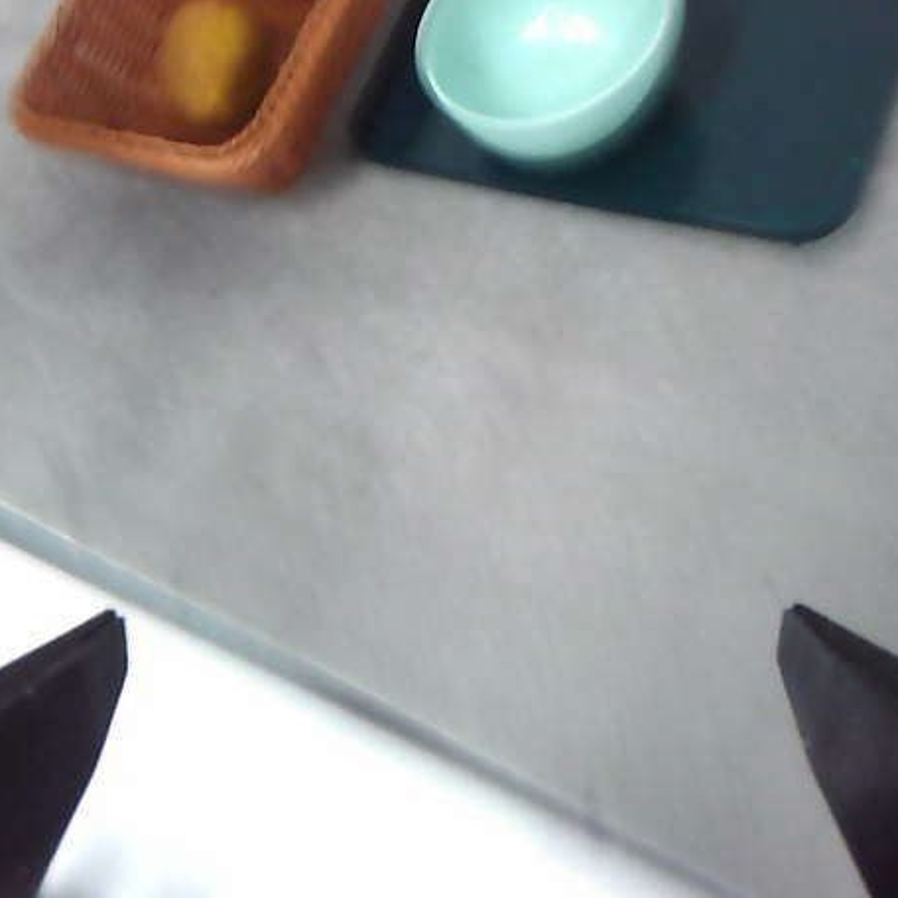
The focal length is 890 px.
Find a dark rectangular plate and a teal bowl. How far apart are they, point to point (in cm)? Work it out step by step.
Dark rectangular plate: pixel (792, 113), depth ≈ 41.4 cm
Teal bowl: pixel (550, 42), depth ≈ 46.1 cm
Offset across the image ≈ 12.0 cm
Depth offset = 46.1 - 41.4 = 4.7 cm
Distance = √(offset across the image² + depth offset²) = √(12.0² + 4.7²) = 12.9 cm
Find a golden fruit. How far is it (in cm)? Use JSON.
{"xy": [205, 56], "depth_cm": 47.5}
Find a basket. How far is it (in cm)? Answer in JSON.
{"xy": [105, 71], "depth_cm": 54.5}
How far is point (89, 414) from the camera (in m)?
0.49
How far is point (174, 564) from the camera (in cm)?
44.1
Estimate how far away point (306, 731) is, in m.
0.39
